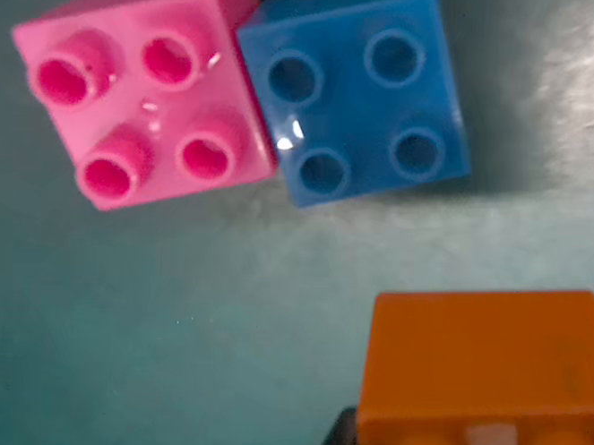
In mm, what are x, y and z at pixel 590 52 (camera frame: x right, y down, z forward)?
(55, -30, 104)

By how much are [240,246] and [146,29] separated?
0.176 ft

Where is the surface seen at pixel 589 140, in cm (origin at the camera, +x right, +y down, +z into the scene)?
(5.9, -1.5, 11.3)

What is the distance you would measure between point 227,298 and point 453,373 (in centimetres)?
7.7

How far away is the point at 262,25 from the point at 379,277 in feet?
0.21

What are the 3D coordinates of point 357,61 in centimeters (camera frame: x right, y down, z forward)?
(1.0, -2.4, 9.8)

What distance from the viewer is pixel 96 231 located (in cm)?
14.7

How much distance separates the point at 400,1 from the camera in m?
0.09

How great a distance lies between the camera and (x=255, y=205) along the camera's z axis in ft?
0.45

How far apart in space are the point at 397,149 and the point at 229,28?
3.2 cm

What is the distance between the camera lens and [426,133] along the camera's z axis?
0.10 metres

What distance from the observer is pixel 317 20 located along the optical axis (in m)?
0.10

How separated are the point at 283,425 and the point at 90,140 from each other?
86mm

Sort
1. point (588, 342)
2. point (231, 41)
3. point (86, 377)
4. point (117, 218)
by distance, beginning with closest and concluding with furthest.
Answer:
point (588, 342)
point (231, 41)
point (117, 218)
point (86, 377)

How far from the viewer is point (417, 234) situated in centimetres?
13.2

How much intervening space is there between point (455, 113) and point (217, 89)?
0.04m

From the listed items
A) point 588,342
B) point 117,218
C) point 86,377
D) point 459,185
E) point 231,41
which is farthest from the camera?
point 86,377

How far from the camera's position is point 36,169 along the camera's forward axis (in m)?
0.14

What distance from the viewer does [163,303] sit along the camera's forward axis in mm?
154

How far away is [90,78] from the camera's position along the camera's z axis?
10.4 centimetres

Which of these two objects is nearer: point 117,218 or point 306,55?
point 306,55

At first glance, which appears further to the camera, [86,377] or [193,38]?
[86,377]

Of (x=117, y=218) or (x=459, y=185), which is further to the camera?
(x=117, y=218)
